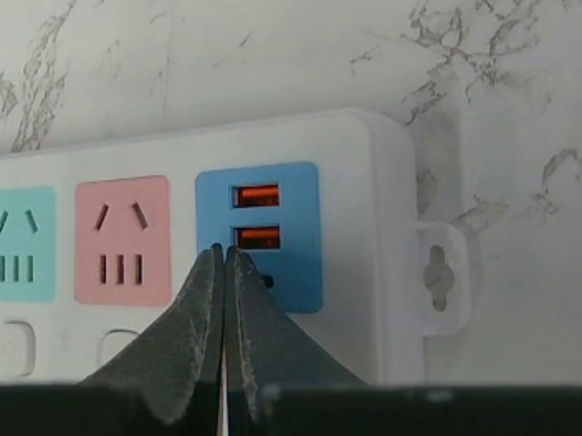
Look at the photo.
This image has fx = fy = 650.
**With the camera looking straight north, which compass direction, east or west, leads from the power strip toward the pink outlet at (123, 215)?**
east

**If a robot mixed up left and right and fetched what it thought was the right one of the pink outlet and the power strip in this image, which would it bring, the pink outlet or the power strip?**
the power strip

